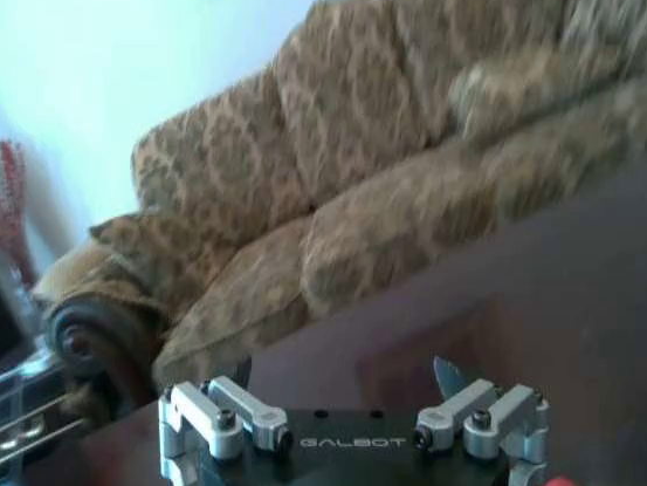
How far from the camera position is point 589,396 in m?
0.380

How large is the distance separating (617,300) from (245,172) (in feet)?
4.782

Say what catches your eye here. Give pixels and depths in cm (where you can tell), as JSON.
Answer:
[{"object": "dark tabletop", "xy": [551, 295], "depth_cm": 52.0}, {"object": "patterned sofa", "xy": [411, 165]}]

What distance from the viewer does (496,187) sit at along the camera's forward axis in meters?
1.041

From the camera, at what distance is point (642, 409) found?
34.7cm

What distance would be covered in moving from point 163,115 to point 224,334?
1.227 meters

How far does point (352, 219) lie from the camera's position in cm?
124.0

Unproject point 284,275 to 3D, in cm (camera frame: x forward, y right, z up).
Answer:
(120.9, -12.4, -7.8)

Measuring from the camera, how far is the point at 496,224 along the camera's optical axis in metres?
1.036

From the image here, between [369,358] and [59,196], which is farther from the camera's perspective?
[59,196]

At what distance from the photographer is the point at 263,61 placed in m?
1.927

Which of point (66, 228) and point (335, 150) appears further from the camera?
point (66, 228)

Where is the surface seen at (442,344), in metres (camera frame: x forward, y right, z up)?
(0.544, 0.170, -0.109)

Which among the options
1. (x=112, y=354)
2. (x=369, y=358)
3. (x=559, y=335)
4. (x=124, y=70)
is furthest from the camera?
(x=124, y=70)

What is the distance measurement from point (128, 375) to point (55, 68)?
1.446m

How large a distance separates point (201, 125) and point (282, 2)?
0.618 meters

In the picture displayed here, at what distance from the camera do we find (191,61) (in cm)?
193.8

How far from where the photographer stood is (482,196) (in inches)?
41.01
